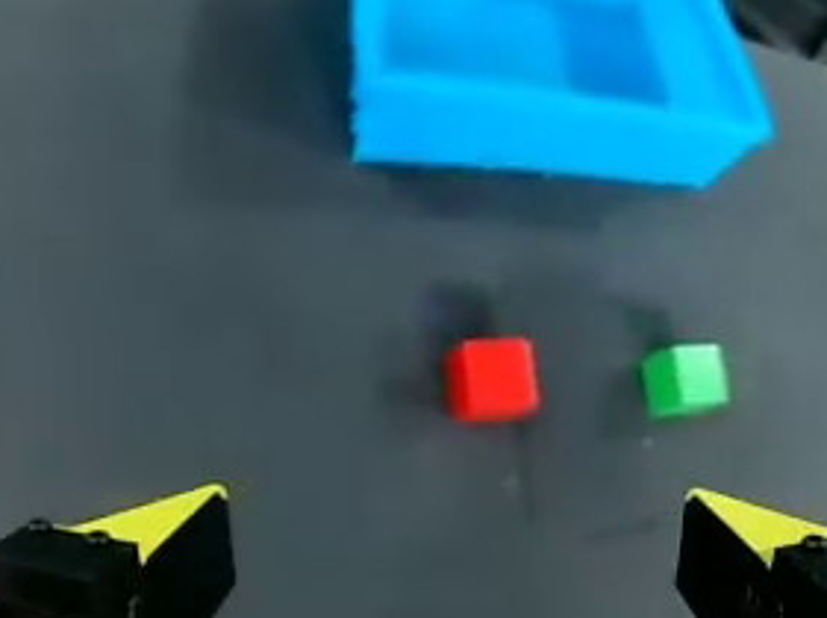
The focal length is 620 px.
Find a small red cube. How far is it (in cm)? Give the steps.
Pixel: (492, 372)
Opposite edges: (492, 339), (492, 419)
Span in the image = 419 - 339 = 80 px
Actual span ≈ 3.4 cm
Depth = focal length × actual span / span in the image = 620 × 3.4 / 80 = 26.4 cm
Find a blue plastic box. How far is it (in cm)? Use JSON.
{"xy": [531, 33], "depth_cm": 38.1}
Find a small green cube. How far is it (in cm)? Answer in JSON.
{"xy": [687, 381], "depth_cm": 28.4}
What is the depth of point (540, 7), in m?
0.393
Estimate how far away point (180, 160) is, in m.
0.281
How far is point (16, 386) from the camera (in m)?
0.217
